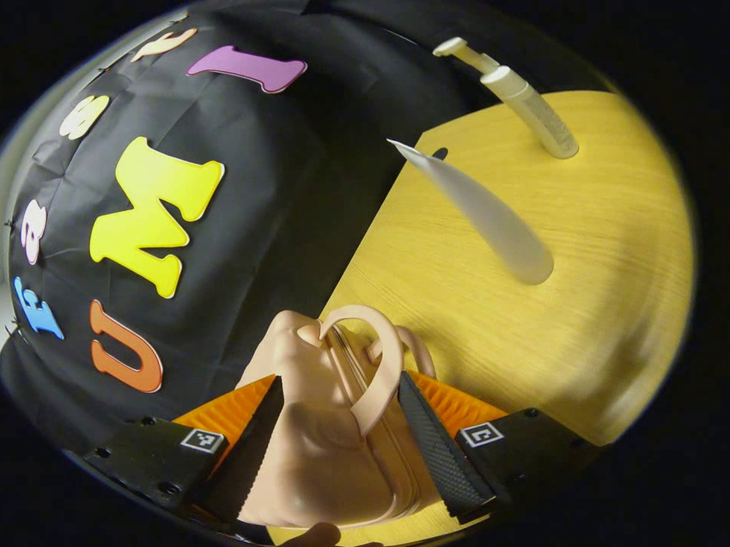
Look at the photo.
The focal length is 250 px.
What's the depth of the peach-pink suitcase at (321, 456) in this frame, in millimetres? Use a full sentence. Along the camera's viewing axis, the peach-pink suitcase at (321, 456) is 99 millimetres out.
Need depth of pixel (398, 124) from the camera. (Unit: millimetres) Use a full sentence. The camera sees pixel (398, 124) at a depth of 506 millimetres.
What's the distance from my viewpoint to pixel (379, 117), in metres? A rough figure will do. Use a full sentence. Pixel (379, 117) lies at roughly 0.49 metres from the camera.
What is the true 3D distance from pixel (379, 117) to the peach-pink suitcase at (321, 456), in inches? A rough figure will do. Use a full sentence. As the crow flies, pixel (379, 117) to the peach-pink suitcase at (321, 456) is 27 inches.
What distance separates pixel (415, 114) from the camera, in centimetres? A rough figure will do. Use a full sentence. The distance between the lens and pixel (415, 114) is 49 centimetres.
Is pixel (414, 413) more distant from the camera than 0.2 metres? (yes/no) no
